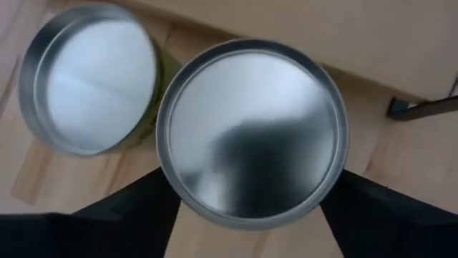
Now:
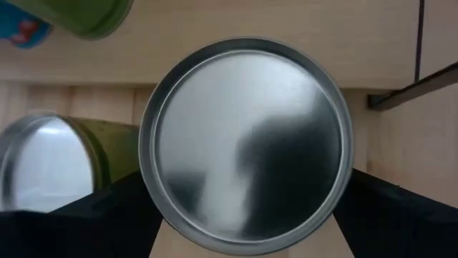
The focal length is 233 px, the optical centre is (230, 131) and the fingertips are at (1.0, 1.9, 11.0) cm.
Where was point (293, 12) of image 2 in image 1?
out of view
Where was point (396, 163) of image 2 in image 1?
[395, 170]
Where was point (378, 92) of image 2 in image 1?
[407, 98]
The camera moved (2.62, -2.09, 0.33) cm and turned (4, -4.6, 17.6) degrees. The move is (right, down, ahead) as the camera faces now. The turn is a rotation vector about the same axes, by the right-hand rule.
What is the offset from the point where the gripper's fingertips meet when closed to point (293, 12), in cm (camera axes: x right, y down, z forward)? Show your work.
In image 1: out of view, so can't triangulate
Depth ≈ 13.4 cm
Right of the camera = (x - centre x) * depth / focal length = (293 - 230) * 13.4 / 233 = 3.6 cm
Down from the camera = (y - centre y) * depth / focal length = (12 - 131) * 13.4 / 233 = -6.8 cm
Offset = (right, down, depth) - fingertips = (3.6, -6.8, 13.4) - (1.0, 1.9, 11.0) = (2.6, -8.7, 2.4) cm
Between the fingers? no
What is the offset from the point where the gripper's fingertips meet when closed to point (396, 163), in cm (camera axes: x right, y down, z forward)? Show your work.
In image 1: (395, 170)
Lens distortion: small
Without the rotation = (395, 170) rotated by (-4, 4.6, -17.6) degrees = (433, 131)
Disparity in x = 433 - 396 = 37 px
Pixels from centre = 433 - 230 = 203 px
Depth = (focal length * move right - pixels from centre * move ahead) / disparity = (233 * 2.62 - 203 * 0.33) / 37 = (610.46 - 66.99) / 37 = 543.47 / 37 = 14.7 cm
Right of the camera ≈ 10.6 cm
Down from the camera ≈ 2.1 cm
Offset = (right, down, depth) - fingertips = (10.6, 2.1, 14.7) - (1.0, 1.9, 11.0) = (9.6, 0.2, 3.7) cm
Between the fingers? no
